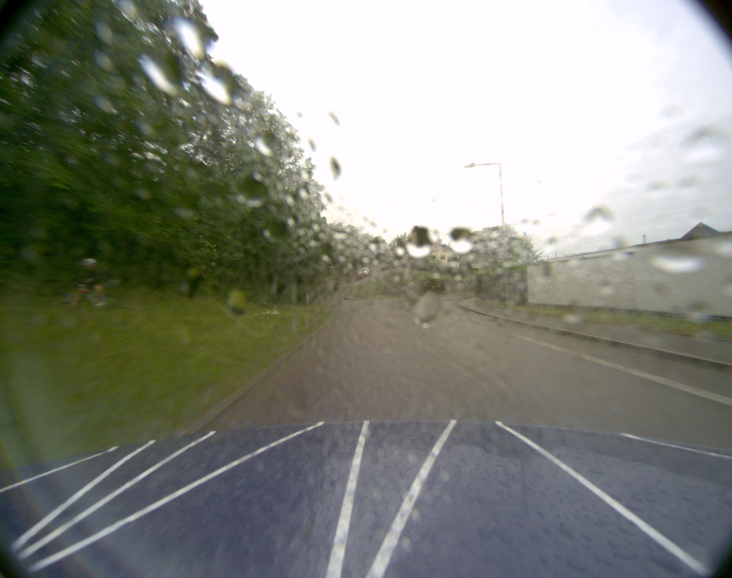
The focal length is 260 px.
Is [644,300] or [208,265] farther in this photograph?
[208,265]

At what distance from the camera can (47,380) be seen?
3696 millimetres

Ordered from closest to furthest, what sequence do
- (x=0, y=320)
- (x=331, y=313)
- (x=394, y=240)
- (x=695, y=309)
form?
(x=0, y=320)
(x=695, y=309)
(x=331, y=313)
(x=394, y=240)

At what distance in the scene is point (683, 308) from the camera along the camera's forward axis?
7402 mm

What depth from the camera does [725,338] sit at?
544 centimetres

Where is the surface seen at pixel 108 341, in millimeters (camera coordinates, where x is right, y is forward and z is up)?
(-4899, 4865, -942)

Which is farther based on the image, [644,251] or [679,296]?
[644,251]

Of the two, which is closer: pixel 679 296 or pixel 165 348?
pixel 165 348

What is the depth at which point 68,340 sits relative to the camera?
4.44 meters

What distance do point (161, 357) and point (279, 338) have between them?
11.1ft

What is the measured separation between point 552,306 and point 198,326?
47.2ft

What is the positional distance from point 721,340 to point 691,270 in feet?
9.62

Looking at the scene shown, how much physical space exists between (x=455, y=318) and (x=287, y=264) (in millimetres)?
11611

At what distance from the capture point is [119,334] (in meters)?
5.11

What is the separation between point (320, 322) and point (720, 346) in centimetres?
1155

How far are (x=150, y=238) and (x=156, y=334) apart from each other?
4060mm

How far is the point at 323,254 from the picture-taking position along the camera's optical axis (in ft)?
73.8

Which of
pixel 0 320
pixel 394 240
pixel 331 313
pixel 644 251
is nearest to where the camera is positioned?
pixel 0 320

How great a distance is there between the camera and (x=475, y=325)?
1037 cm

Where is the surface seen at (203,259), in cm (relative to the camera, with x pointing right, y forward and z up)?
(-659, 1031, 129)

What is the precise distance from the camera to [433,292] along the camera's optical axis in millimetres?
49457

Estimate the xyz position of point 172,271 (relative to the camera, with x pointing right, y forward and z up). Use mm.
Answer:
(-8235, 10838, 842)

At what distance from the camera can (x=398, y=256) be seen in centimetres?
5621
